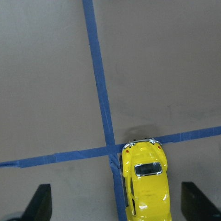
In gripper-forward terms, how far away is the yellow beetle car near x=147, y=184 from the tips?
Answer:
0.047 m.
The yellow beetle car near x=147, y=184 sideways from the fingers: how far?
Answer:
Right: 0.035 m.
